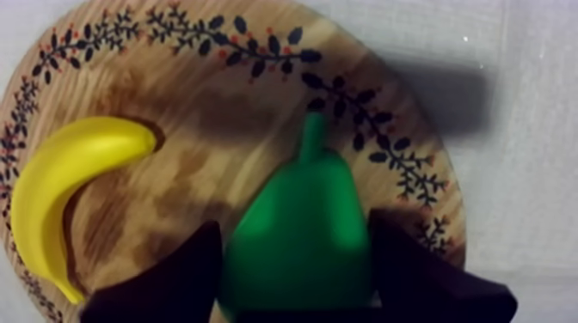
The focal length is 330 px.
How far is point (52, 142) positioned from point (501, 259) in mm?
252

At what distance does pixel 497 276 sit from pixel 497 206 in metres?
0.05

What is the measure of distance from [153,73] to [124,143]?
3.6cm

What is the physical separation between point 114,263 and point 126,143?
9.8 centimetres

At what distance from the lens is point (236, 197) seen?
0.541 feet

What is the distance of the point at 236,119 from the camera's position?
15.1 cm

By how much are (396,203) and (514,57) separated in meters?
0.10

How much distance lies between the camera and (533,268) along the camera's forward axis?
16.0cm

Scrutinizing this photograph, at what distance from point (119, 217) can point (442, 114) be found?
0.607 feet

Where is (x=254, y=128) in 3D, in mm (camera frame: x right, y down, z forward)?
(-16, -16, 152)

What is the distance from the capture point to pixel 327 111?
5.59 inches

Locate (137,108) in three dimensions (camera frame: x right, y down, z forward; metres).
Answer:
(-0.077, -0.028, 0.154)

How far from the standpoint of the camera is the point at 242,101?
5.81 inches

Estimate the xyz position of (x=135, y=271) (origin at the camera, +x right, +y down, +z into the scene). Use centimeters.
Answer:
(-9.8, 6.8, 18.9)

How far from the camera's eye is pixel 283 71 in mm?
139

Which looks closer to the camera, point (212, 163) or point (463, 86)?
point (463, 86)

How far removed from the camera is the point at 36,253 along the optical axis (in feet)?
0.52

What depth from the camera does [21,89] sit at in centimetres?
15.3

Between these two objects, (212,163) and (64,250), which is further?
(64,250)

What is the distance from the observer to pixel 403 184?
146mm
